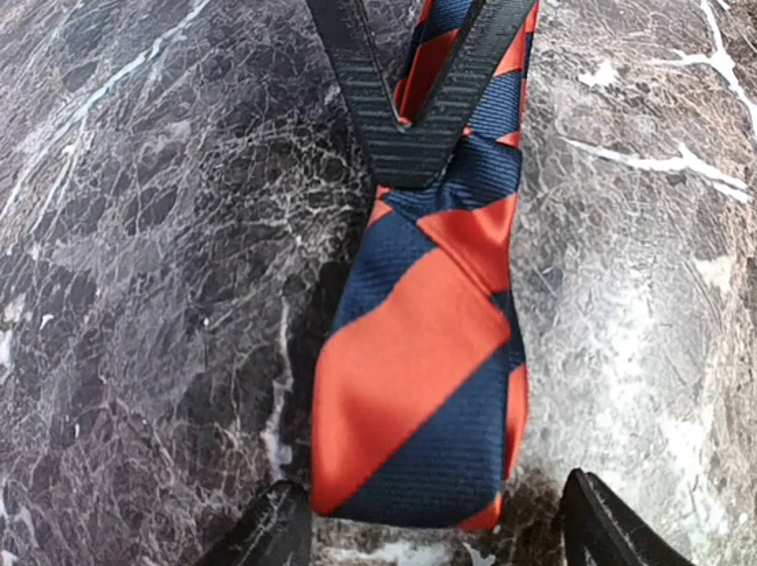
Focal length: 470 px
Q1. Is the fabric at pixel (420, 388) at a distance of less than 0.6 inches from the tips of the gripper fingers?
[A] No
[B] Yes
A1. [A] No

